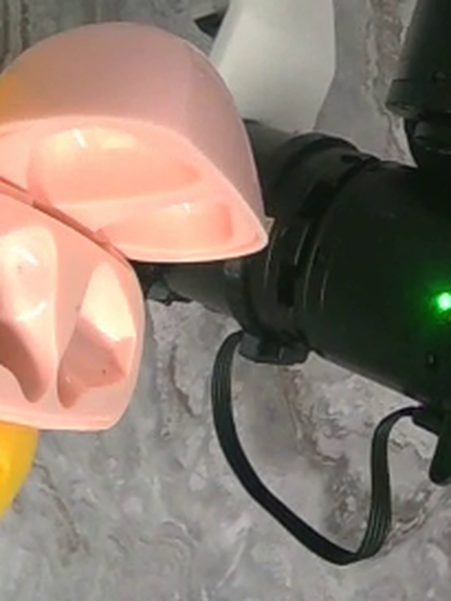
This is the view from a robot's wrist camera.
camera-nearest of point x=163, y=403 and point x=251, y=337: Point x=251, y=337
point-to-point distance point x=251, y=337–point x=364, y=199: 5.5 cm
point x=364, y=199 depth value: 21.2 cm
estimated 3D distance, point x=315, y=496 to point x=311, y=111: 28.2 cm
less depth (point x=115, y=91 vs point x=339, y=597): Point x=115, y=91
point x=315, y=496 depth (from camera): 49.3 cm
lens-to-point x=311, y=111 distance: 27.0 cm
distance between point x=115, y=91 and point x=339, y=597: 51.1 cm
